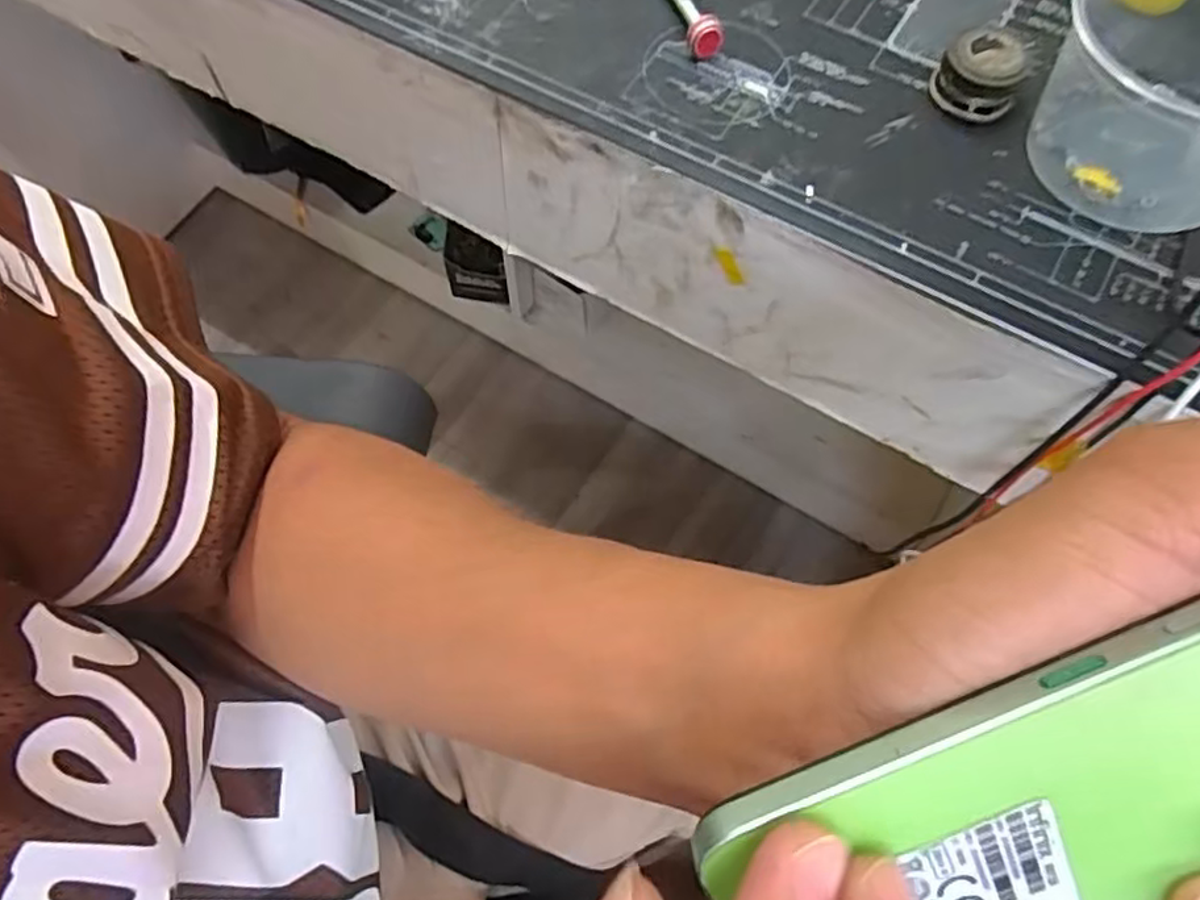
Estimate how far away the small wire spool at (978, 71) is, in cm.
36.9
